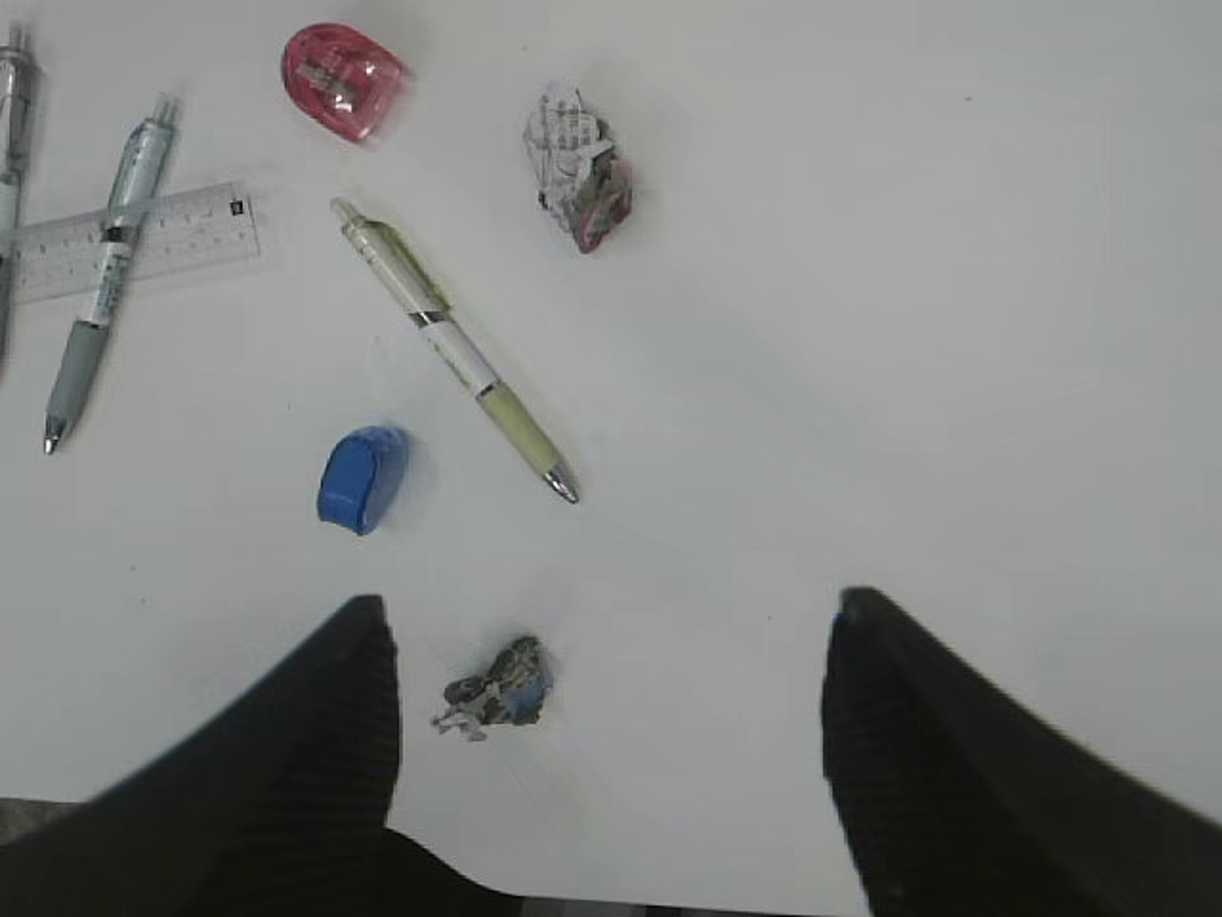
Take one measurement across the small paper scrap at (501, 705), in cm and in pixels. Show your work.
True size ~ 2.6 cm
Opposite edges: (478, 671), (517, 727)
Size in the image = sqrt((517 - 478)**2 + (727 - 671)**2) = 68 px
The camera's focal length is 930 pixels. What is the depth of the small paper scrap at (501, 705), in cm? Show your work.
Distance = focal length * true size / size in the image = 930 * 2.6 / 68 = 35.6 cm
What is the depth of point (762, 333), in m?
0.35
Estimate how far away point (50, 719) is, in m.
0.39
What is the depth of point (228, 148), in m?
0.37
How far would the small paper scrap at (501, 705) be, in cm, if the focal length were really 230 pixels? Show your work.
Distance = focal length * true size / size in the image = 230 * 2.6 / 68 = 8.8 cm
